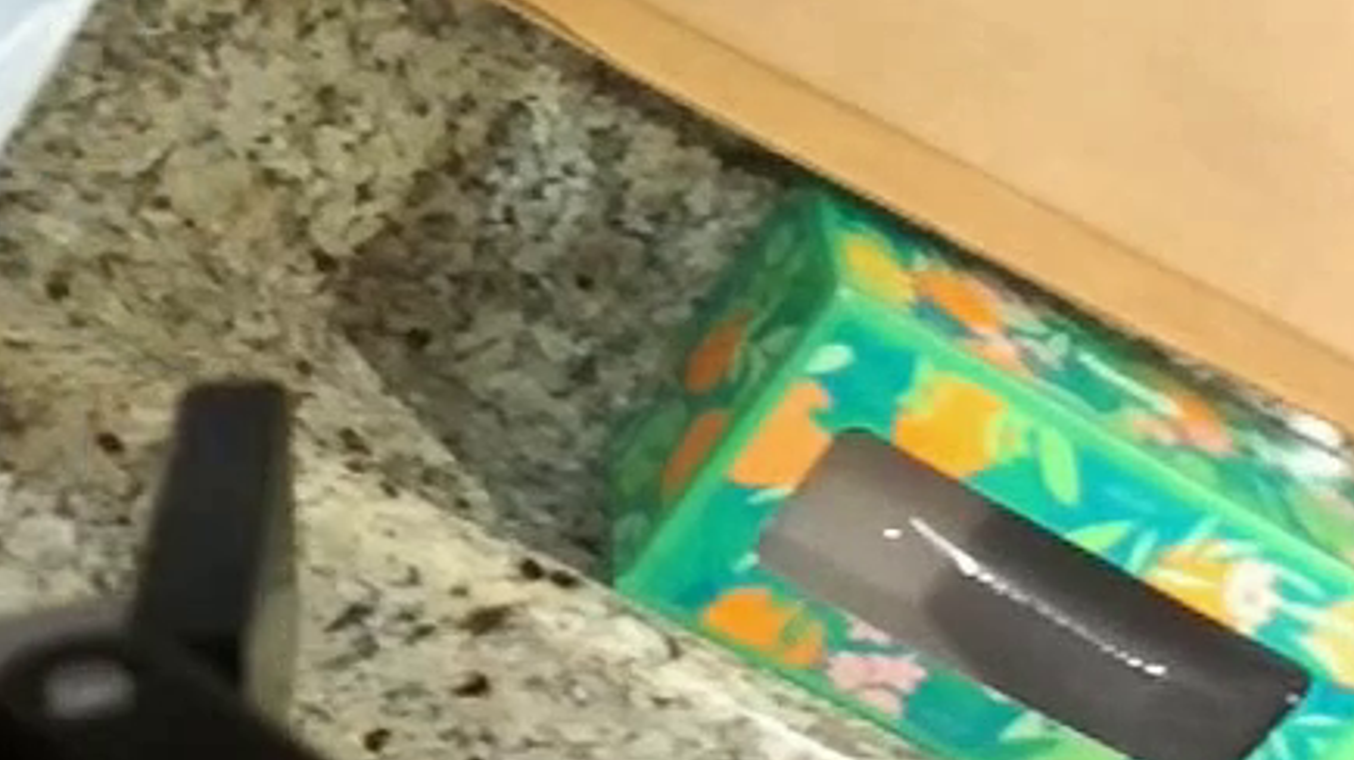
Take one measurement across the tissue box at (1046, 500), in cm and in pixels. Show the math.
True size ≈ 13.9 cm
Opposite edges: (919, 745), (1127, 344)
Size in the image = √((1127 - 919)² + (745 - 344)²) = 452 px
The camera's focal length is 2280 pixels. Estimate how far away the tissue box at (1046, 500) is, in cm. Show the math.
Depth = focal length × true size / size in the image = 2280 × 13.9 / 452 = 70.1 cm
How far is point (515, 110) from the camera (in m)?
0.718
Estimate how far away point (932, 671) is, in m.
0.694
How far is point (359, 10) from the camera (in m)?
0.704
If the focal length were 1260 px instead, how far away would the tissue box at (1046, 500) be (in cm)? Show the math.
Depth = focal length × true size / size in the image = 1260 × 13.9 / 452 = 38.7 cm
